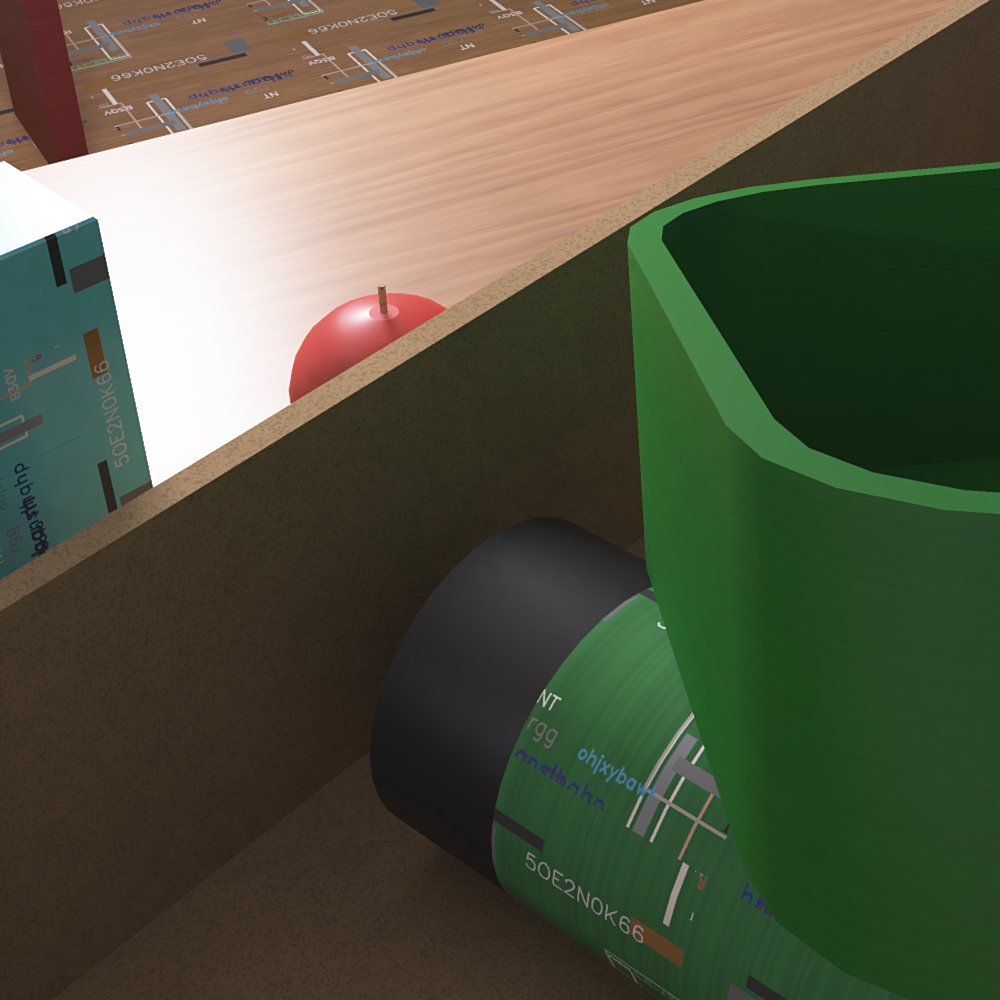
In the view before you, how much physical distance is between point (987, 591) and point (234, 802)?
0.27 meters

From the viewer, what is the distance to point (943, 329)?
456 mm

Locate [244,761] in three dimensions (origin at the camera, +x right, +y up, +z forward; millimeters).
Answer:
(-66, -67, 453)

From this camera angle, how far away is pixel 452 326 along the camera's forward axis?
1.475ft

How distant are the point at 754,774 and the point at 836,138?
0.32 metres

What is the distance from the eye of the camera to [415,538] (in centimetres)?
47.1

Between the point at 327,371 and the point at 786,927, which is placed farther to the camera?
the point at 327,371

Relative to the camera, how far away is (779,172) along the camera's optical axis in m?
0.54

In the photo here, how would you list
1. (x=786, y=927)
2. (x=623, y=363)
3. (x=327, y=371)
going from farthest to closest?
(x=327, y=371) > (x=623, y=363) > (x=786, y=927)

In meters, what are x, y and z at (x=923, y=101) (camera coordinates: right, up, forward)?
(0.142, 0.134, 0.591)

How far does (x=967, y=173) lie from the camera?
17.39 inches

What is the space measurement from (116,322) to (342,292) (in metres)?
0.29

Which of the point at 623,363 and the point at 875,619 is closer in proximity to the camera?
the point at 875,619

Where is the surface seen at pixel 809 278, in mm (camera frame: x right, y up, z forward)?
(79, 56, 449)

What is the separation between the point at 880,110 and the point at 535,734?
10.92 inches

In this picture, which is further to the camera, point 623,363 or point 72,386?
point 623,363

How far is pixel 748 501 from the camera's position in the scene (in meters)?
0.27

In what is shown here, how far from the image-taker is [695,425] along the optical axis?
1.015ft

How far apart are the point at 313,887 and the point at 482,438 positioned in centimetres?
12.7

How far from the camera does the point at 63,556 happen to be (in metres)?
0.38

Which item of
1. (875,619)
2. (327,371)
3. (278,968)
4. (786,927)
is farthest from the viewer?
(327,371)

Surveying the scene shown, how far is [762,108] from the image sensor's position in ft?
2.65

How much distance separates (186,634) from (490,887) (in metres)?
0.11
